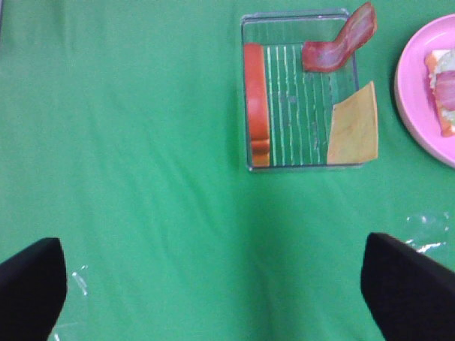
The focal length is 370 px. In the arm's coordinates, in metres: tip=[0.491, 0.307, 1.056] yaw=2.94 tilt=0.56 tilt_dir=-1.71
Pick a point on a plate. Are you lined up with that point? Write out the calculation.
Plate: at (415, 101)
Spot straight below the gripper: (216, 244)
Offset right in the image: about 0.248 m
Offset up in the image: about 0.179 m
Image right, in the arm's axes = (cos(yaw), sin(yaw)) = (cos(2.94), sin(2.94)) = (-0.980, 0.200)
Image up, in the arm's axes = (-sin(yaw), cos(yaw)) = (-0.200, -0.980)
Move = offset right * image right + offset up * image up = 0.248 * (-0.980, 0.200) + 0.179 * (-0.200, -0.980) = (-0.279, -0.126) m
Target = tip + move = (0.491, 0.307) + (-0.279, -0.126) = (0.212, 0.181) m
Distance to move = sqrt((-0.279)^2 + (-0.126)^2) = 0.306 m
Lined up (within 0.02 m)? 0.306 >= 0.02, so no
